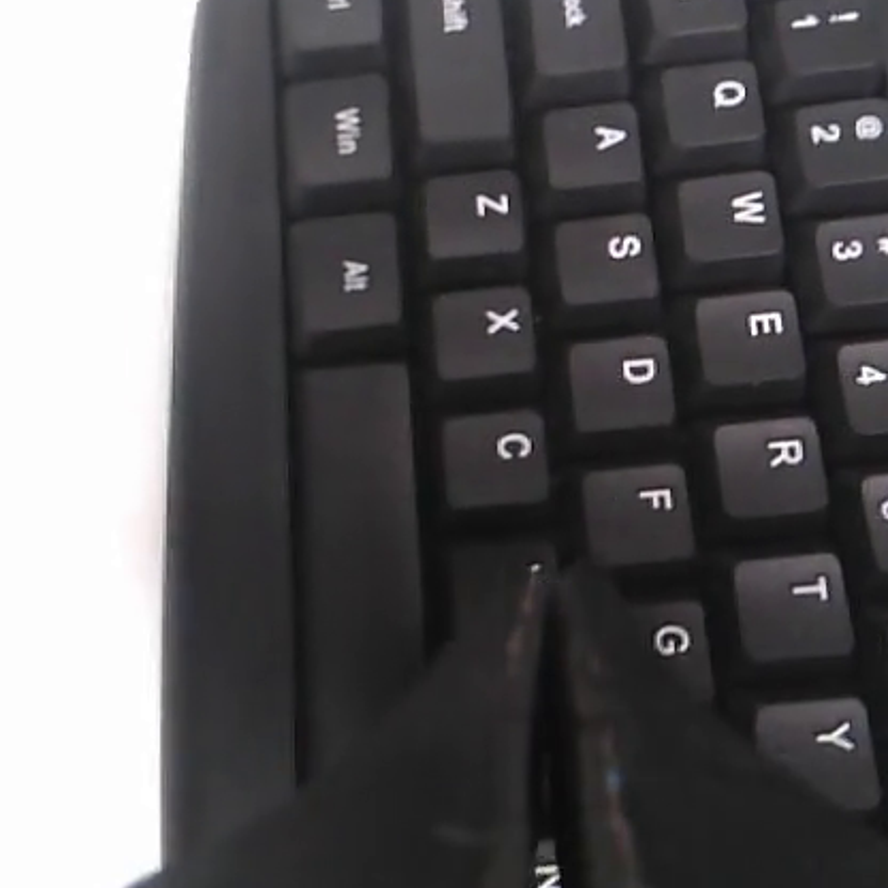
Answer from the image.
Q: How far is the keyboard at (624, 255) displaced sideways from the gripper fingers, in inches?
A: right: 0.5
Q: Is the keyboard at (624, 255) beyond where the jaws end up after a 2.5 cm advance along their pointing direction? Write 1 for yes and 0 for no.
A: 1
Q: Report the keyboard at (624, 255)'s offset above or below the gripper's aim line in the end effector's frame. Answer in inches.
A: up: 1.6
